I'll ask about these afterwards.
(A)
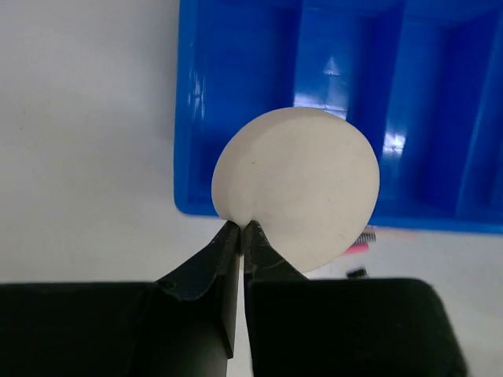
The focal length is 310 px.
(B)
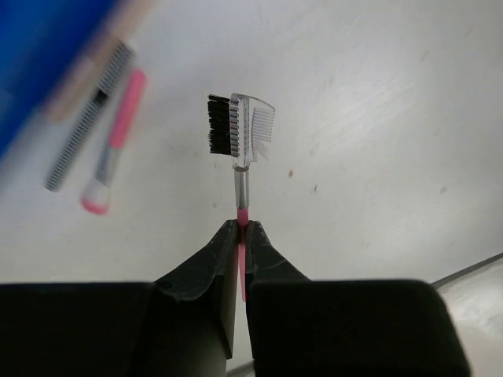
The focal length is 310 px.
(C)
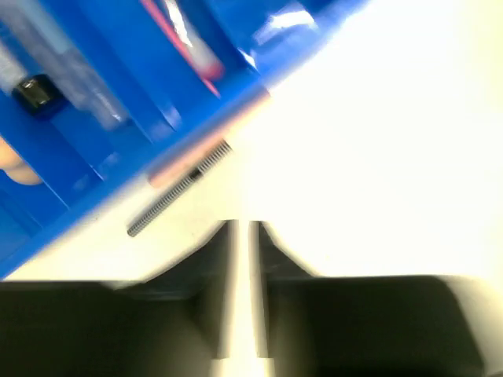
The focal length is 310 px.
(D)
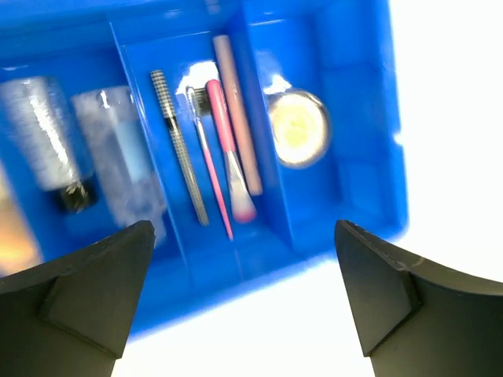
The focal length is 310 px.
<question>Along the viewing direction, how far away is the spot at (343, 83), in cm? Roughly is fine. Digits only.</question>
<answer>25</answer>
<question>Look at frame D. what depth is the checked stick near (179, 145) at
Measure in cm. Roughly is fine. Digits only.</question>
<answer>25</answer>
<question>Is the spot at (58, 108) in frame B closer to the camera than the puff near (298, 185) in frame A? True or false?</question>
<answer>False</answer>
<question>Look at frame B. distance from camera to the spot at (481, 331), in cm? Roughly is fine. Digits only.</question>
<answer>38</answer>
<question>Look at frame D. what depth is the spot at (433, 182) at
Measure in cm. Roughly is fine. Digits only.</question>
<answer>35</answer>
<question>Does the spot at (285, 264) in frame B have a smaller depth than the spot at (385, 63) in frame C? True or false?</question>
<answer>True</answer>
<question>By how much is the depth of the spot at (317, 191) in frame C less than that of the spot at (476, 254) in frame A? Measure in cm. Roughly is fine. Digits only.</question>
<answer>8</answer>
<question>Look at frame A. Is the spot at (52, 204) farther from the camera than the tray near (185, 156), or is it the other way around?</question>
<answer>spot at (52, 204)</answer>
